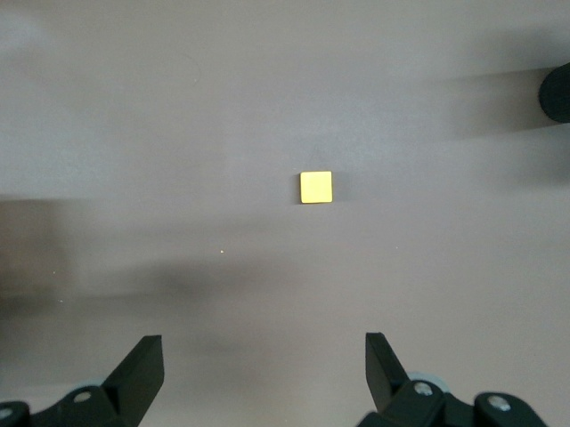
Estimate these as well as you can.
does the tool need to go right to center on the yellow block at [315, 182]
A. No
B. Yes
B. Yes
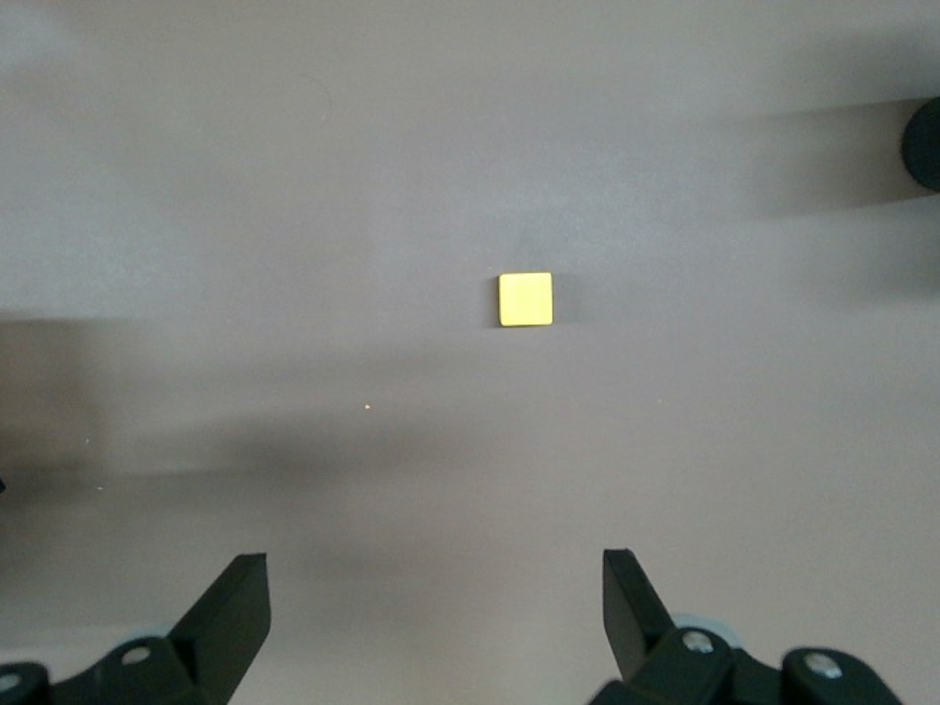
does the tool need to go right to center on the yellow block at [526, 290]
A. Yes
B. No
A. Yes
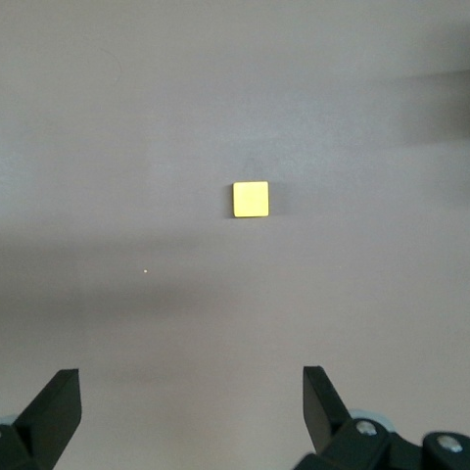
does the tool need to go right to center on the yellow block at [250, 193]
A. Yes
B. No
A. Yes
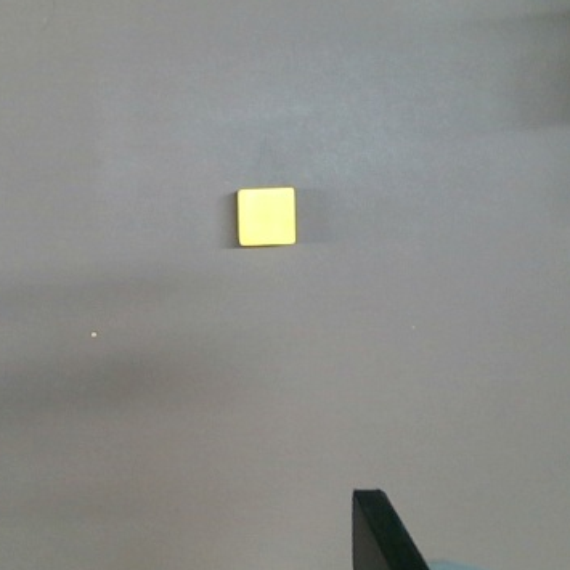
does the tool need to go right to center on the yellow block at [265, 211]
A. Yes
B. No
A. Yes
